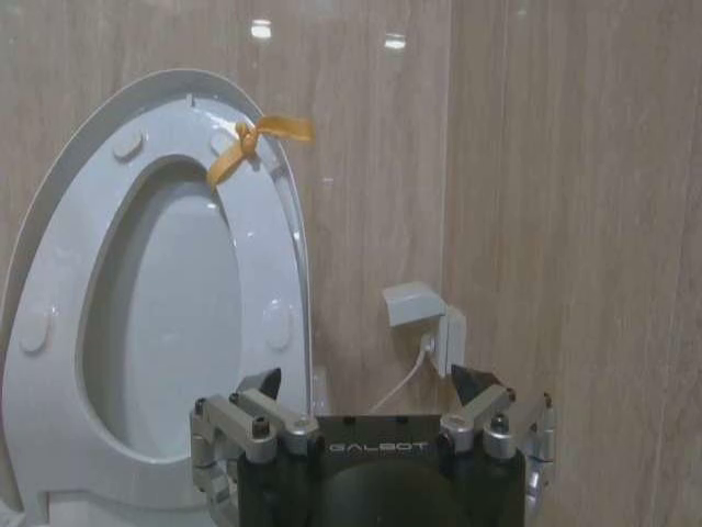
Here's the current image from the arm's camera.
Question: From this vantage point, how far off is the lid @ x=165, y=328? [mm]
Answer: 501 mm

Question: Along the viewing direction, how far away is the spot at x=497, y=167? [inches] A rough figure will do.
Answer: 23 in

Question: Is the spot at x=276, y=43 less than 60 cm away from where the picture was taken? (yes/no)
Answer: no

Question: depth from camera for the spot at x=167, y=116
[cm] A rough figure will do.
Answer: 50 cm

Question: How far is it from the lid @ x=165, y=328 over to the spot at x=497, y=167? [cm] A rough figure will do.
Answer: 55 cm

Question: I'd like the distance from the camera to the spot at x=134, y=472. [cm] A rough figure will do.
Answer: 44 cm

